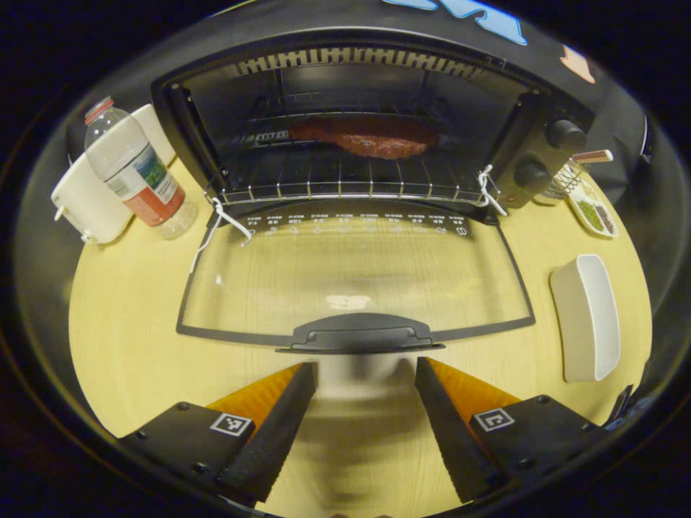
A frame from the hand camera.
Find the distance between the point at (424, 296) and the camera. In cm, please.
18

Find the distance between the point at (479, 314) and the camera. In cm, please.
17

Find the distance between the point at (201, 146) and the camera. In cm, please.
13

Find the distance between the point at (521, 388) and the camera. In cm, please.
13

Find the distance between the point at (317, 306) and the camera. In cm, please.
18

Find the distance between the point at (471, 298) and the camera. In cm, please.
18

